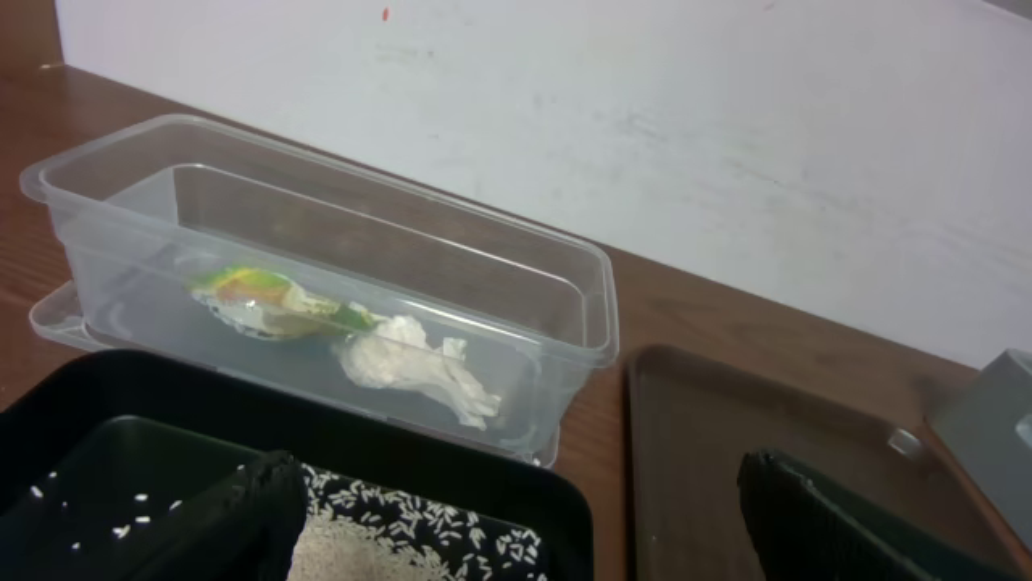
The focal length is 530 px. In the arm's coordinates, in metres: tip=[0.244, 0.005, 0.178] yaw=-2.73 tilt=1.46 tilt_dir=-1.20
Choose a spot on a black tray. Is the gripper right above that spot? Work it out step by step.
Black tray: at (123, 397)
Spot straight below the gripper: below the image
Error right in the image ≈ -0.157 m
Error up in the image ≈ 0.132 m
Image right, in the arm's axes = (cos(yaw), sin(yaw)) = (cos(-2.73), sin(-2.73)) = (-0.916, -0.400)
Image up, in the arm's axes = (-sin(yaw), cos(yaw)) = (0.400, -0.916)
Move = error right × image right + error up × image up = -0.157 × (-0.916, -0.400) + 0.132 × (0.400, -0.916) = (0.197, -0.058) m
New position = tip + move = (0.244, 0.005) + (0.197, -0.058) = (0.441, -0.053) m
Length of the move = √(0.197² + (-0.058)²) = 0.205 m
Lined up (within 0.02 m)? 0.205 ≥ 0.02, so no
